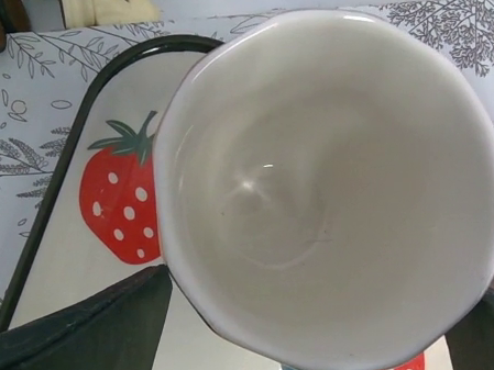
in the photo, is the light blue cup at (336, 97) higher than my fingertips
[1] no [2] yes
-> [2]
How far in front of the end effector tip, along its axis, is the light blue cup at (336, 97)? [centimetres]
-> 2.0 centimetres.
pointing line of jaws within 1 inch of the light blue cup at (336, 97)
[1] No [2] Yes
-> [1]
